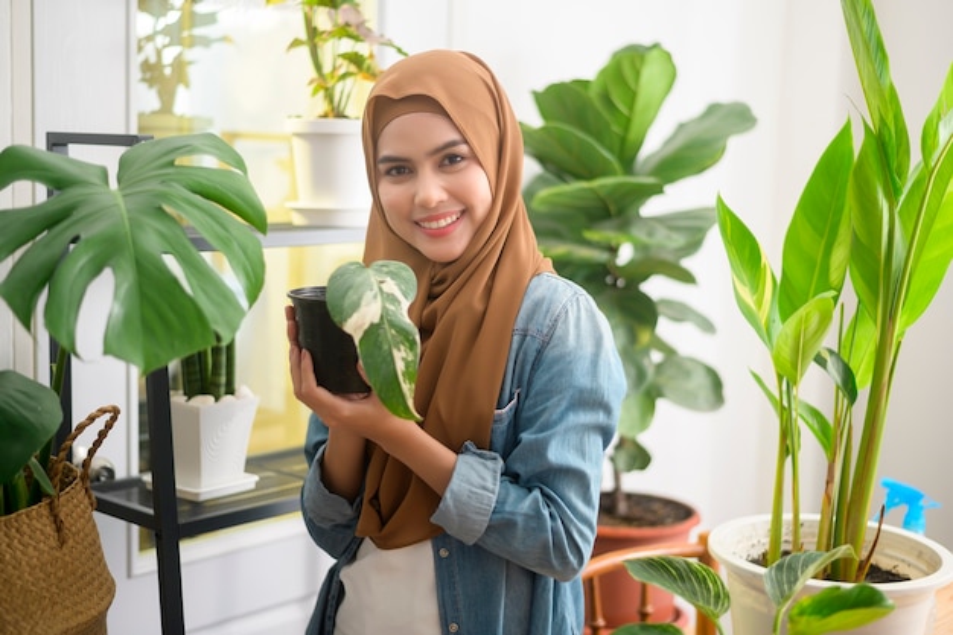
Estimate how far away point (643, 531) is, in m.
2.396
